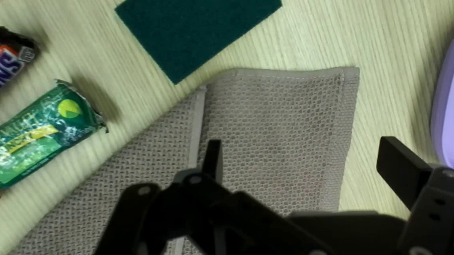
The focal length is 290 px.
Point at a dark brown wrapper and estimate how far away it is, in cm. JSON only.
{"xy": [7, 59], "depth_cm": 20.1}
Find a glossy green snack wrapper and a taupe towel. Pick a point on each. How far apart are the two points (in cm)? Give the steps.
Glossy green snack wrapper: pixel (45, 132), depth ≈ 21.7 cm
Taupe towel: pixel (274, 128), depth ≈ 26.8 cm
Offset across the image ≈ 17.7 cm
Depth offset = 26.8 − 21.7 = 5.1 cm
Distance = √(offset across the image² + depth offset²) = √(17.7² + 5.1²) = 18.4 cm
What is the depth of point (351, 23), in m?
0.26
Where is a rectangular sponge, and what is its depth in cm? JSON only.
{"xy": [199, 21], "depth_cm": 22.2}
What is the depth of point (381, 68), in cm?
27.6
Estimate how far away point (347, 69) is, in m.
0.27
